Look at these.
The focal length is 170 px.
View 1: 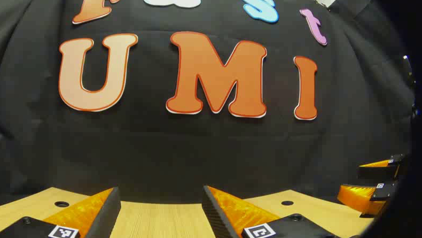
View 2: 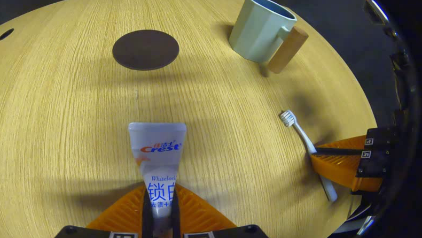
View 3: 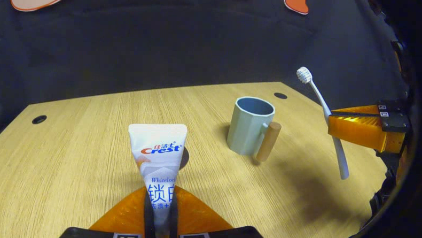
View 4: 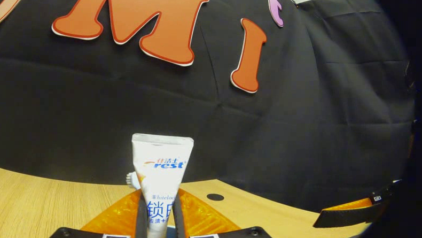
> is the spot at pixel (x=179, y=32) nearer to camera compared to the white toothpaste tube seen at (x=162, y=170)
no
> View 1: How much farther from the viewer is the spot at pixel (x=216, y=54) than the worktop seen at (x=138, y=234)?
10 inches
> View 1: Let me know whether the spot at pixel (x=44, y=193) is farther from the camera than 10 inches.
yes
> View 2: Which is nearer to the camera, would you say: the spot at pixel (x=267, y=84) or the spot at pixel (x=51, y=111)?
the spot at pixel (x=51, y=111)
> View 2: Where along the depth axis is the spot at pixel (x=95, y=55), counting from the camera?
7 inches
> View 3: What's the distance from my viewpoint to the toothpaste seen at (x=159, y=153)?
4 inches
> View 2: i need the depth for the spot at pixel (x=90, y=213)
4 inches
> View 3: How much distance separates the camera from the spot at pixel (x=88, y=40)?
13 inches
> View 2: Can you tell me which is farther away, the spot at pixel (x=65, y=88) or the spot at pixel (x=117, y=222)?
the spot at pixel (x=65, y=88)
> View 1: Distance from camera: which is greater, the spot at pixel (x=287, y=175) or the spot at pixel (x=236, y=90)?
the spot at pixel (x=287, y=175)
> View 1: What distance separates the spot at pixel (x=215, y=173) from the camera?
24 inches
